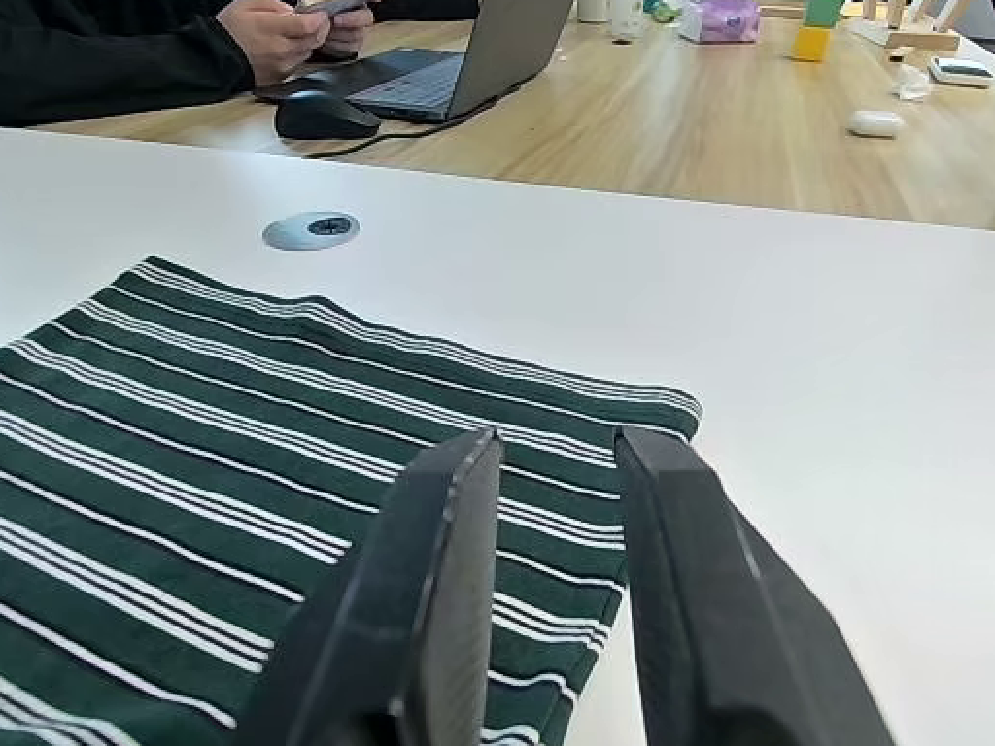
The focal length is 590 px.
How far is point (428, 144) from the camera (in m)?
0.557
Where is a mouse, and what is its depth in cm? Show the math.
Location: (308, 115)
Opposite edges: (276, 114), (374, 114)
Size in pixels = 374 - 276 = 98 px
Actual size: about 8.8 cm
Depth = focal length * actual size / size in pixels = 590 * 8.8 / 98 = 53.0 cm
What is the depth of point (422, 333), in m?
0.295
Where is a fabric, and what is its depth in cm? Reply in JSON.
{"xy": [152, 473], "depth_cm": 22.0}
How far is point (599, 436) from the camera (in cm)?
23.8
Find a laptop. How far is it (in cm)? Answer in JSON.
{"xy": [467, 80], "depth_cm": 59.7}
